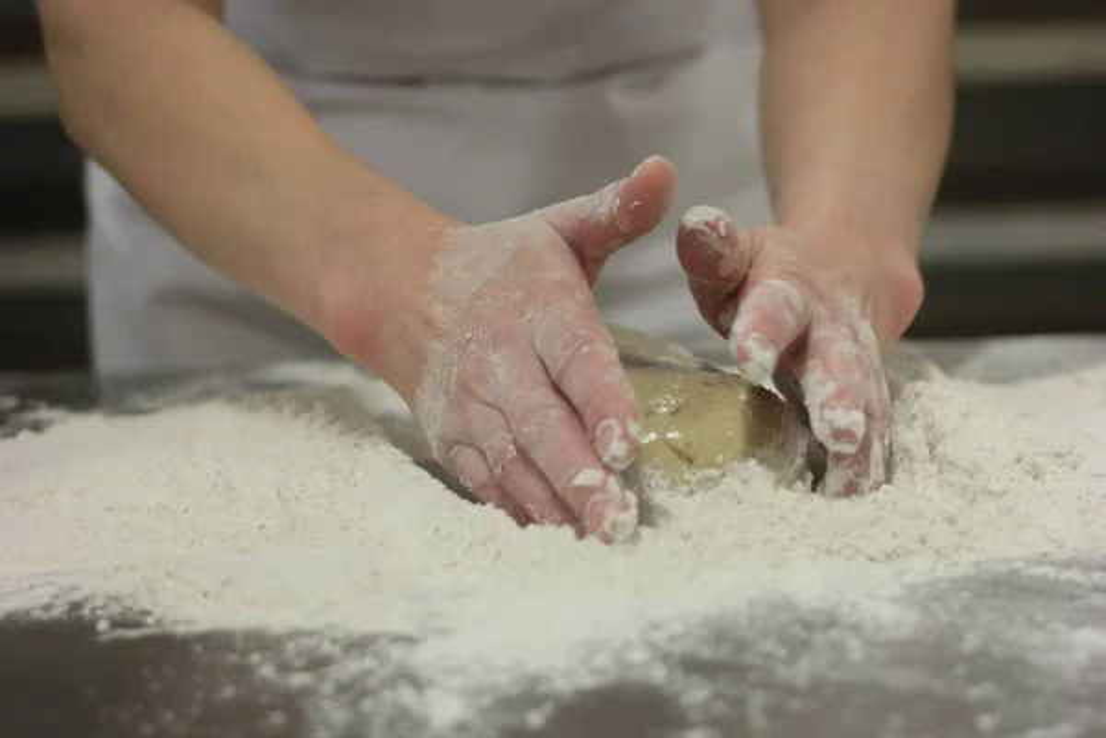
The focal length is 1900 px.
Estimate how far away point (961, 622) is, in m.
0.744
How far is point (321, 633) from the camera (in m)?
0.747
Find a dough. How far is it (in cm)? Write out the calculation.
Pixel: (705, 417)
Endpoints: (612, 334), (806, 467)
Apparent size = √((806 − 612)² + (467 − 334)²) = 235 px
Physical size ≈ 10.5 cm
Depth = focal length × physical size / apparent size = 1900 × 10.5 / 235 = 84.9 cm
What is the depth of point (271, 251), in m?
0.983
